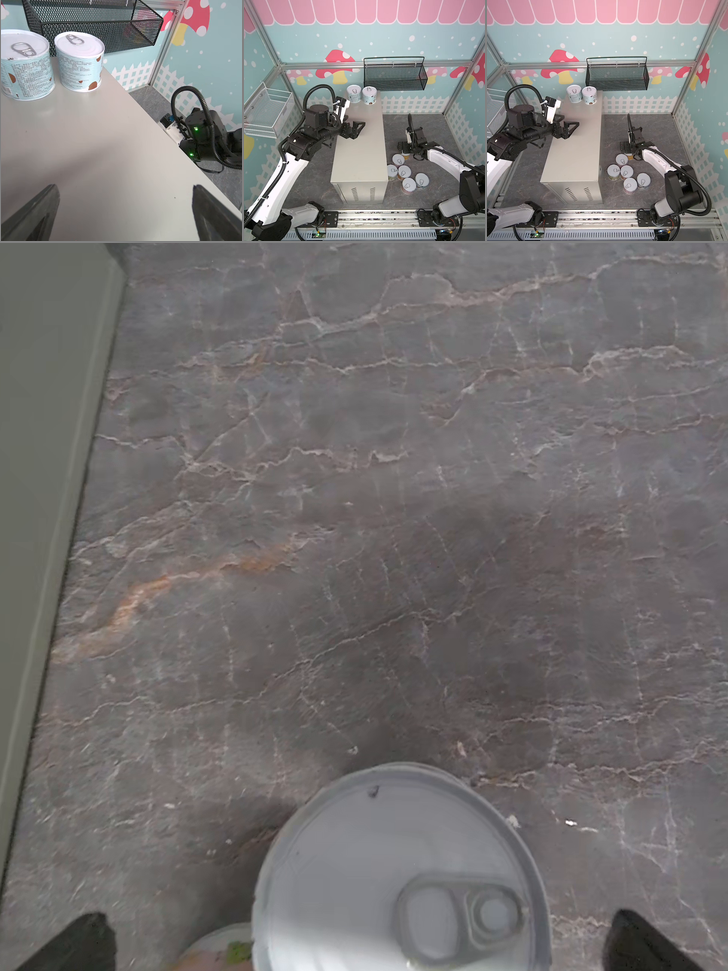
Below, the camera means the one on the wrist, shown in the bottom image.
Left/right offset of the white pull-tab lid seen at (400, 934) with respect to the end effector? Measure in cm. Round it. 1 centimetre right
